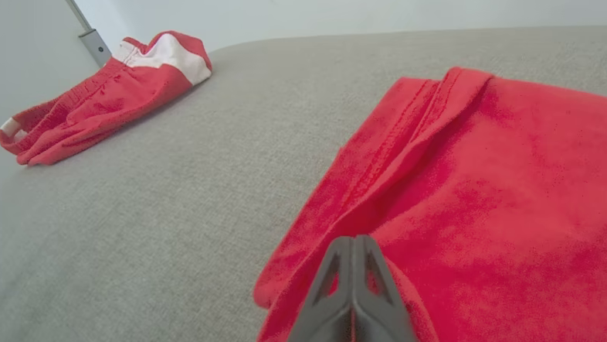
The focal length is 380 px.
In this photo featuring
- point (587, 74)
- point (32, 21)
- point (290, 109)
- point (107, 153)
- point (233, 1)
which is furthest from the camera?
point (32, 21)

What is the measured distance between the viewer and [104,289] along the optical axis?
0.22 m

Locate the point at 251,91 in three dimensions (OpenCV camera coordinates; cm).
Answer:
(-4.3, -6.7, 36.0)

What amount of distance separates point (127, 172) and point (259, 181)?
0.465 feet

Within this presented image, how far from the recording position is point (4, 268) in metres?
0.29

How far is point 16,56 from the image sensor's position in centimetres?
102.8

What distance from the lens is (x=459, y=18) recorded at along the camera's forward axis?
53.2cm

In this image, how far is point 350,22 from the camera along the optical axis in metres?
0.65

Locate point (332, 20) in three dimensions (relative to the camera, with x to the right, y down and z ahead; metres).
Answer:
(0.051, -0.245, 0.674)

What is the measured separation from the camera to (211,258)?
19.8cm

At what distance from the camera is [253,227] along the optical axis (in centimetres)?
20.1

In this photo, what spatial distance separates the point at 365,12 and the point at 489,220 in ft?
1.86

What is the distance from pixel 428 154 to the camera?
14.7cm

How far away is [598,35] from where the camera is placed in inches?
9.30

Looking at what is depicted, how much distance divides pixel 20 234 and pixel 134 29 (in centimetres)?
85.2

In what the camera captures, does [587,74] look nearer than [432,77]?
Yes

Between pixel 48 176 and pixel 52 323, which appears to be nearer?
pixel 52 323

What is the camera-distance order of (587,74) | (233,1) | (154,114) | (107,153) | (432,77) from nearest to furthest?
(587,74), (432,77), (107,153), (154,114), (233,1)

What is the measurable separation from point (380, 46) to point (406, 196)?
0.814ft

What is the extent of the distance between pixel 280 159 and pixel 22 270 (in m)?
0.20

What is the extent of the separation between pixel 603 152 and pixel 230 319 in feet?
0.54

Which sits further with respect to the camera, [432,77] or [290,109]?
[290,109]

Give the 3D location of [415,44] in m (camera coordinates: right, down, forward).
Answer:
(0.095, -0.105, 0.328)
